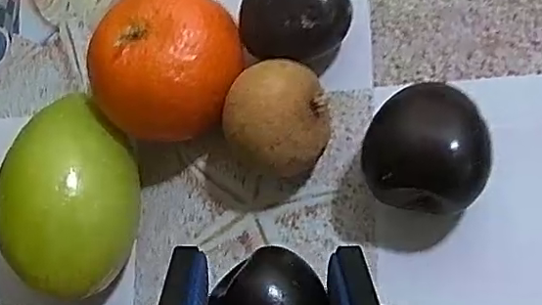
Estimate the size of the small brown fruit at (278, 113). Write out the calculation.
Actual size ~ 2.5 cm
Edge pixels: (260, 169), (296, 62)
Apparent size = sqrt((296 - 260)**2 + (169 - 62)**2) = 113 px
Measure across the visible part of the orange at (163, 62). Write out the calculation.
Actual size ~ 3.6 cm
Edge pixels: (93, 32), (228, 90)
Apparent size = sqrt((228 - 93)**2 + (90 - 32)**2) = 147 px
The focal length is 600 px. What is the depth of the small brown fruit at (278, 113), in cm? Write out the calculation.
Distance = focal length * actual size / apparent size = 600 * 2.5 / 113 = 13.3 cm
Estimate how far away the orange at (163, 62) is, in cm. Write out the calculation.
Distance = focal length * actual size / apparent size = 600 * 3.6 / 147 = 14.7 cm
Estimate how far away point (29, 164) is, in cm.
13.9
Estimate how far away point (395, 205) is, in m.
0.130
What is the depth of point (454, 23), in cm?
14.4
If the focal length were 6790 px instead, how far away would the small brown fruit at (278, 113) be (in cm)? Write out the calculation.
Distance = focal length * actual size / apparent size = 6790 * 2.5 / 113 = 150.2 cm
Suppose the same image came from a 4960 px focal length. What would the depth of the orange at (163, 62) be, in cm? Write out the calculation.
Distance = focal length * actual size / apparent size = 4960 * 3.6 / 147 = 121.5 cm
